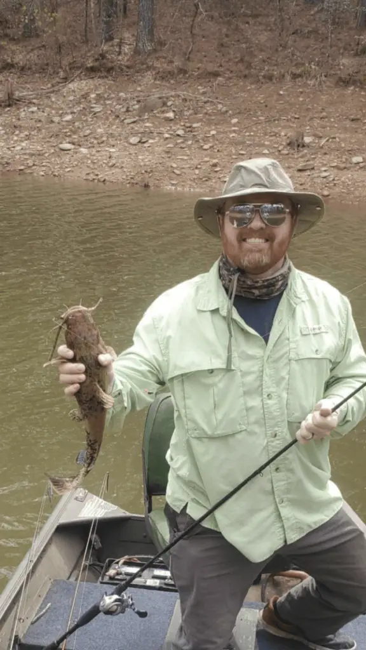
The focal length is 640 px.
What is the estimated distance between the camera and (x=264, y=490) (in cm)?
274

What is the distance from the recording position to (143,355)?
2.77 meters

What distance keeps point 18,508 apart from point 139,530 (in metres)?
1.74

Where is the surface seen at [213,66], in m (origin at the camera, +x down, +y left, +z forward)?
(-9.53, -1.14, 23.55)

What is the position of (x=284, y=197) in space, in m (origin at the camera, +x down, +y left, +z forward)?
(-0.56, -0.45, 2.79)

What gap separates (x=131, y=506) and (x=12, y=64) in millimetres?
24000

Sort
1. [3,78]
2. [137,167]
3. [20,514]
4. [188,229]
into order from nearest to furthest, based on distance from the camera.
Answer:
[20,514] < [188,229] < [137,167] < [3,78]

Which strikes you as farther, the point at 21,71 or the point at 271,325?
the point at 21,71

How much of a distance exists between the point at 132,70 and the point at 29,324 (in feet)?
57.3

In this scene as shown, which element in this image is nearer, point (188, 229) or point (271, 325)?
point (271, 325)

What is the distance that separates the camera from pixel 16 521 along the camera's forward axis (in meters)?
5.75

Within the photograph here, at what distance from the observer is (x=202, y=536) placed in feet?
9.21

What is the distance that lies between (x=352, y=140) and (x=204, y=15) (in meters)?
11.7

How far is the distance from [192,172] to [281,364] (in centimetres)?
1642

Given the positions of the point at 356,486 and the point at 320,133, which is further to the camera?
the point at 320,133

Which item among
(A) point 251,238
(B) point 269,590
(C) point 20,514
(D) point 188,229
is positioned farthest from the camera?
(D) point 188,229

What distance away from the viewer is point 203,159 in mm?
18938

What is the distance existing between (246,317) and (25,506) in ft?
13.0

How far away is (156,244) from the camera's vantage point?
13195 millimetres

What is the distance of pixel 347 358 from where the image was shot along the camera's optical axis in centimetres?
287

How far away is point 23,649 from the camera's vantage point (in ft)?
11.2

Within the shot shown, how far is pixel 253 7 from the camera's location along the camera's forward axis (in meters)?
27.2

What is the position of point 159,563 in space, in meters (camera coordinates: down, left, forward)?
(1.60, 0.16, 4.27)
